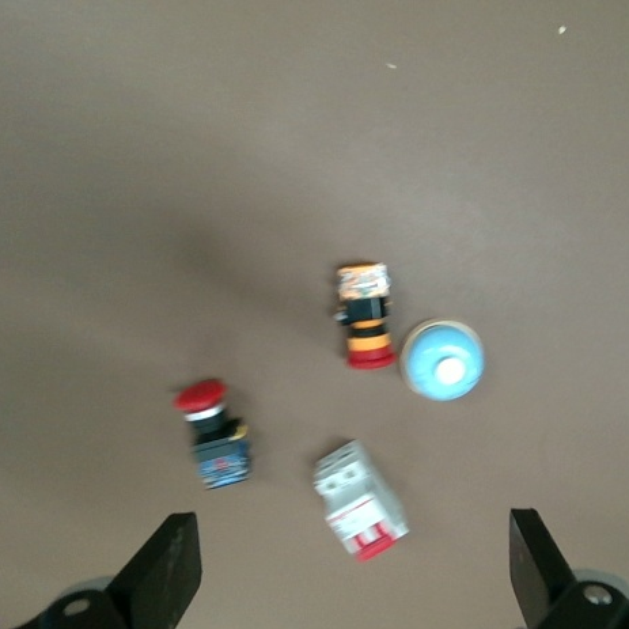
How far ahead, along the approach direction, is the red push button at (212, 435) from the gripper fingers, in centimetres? Roughly 23.1 cm ahead of the tips.
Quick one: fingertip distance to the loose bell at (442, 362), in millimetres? Estimated at 232 mm.
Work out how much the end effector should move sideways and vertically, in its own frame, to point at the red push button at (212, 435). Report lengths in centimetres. It's 12.1 cm to the left and 4.8 cm down.
